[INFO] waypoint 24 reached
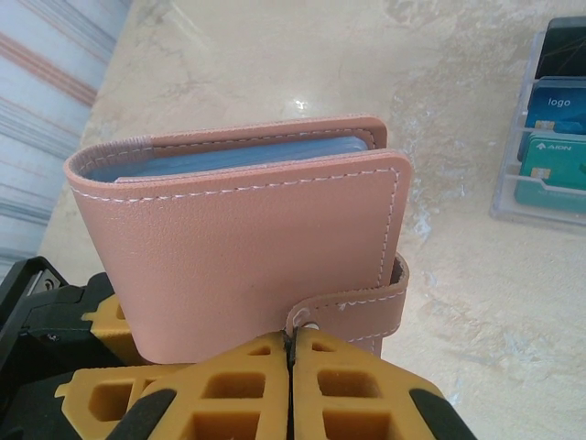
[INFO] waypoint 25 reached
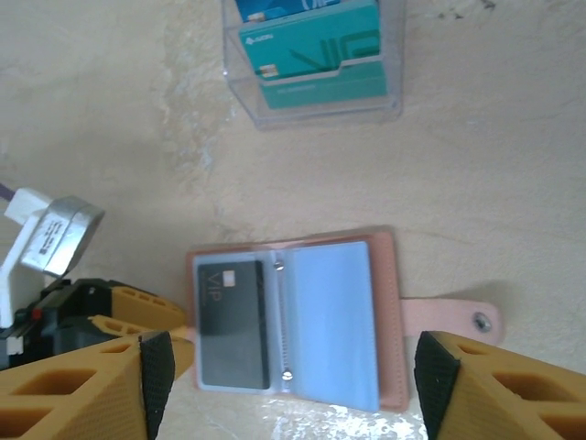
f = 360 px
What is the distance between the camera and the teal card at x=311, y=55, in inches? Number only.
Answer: 8.6
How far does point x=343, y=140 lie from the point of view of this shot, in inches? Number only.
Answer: 9.6
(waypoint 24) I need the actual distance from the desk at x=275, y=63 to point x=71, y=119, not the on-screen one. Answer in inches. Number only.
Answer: 15.9
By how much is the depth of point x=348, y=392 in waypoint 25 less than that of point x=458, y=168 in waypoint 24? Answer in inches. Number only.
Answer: 3.4
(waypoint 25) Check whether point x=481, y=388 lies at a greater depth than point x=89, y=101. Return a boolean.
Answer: False
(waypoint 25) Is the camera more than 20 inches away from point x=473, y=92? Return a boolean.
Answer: False
